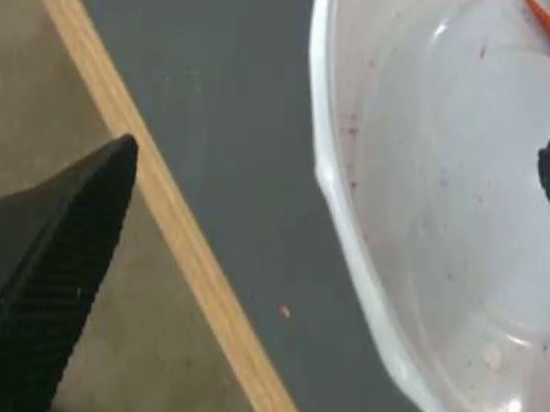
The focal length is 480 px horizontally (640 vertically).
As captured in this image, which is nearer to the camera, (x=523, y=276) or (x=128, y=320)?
(x=523, y=276)

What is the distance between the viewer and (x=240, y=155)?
0.233 m

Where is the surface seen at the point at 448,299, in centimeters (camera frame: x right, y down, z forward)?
(8.0, 3.2, 22.2)

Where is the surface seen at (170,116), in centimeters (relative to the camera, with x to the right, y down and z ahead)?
(-5.1, -3.4, 23.6)

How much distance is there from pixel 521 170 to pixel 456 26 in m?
0.065

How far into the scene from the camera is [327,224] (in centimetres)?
22.7

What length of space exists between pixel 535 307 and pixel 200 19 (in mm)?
195

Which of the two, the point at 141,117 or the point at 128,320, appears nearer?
the point at 141,117

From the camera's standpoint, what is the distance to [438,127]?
0.775 feet

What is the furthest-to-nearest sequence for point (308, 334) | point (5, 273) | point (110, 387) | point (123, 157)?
point (110, 387), point (308, 334), point (123, 157), point (5, 273)

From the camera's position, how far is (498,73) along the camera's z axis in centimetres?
24.0

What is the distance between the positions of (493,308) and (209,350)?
2.601 ft

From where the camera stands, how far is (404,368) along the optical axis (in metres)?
0.130

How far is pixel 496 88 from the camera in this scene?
23.8 centimetres

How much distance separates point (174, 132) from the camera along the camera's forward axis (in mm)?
235

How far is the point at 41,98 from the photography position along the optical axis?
3.405ft

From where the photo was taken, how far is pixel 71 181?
0.097 metres

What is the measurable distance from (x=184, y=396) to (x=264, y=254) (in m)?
0.782

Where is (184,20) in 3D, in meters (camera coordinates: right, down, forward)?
(-0.047, -0.073, 0.246)

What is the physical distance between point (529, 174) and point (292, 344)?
0.132m

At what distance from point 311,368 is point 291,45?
119 millimetres

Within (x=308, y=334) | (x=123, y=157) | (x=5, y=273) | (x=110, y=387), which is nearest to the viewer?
(x=5, y=273)
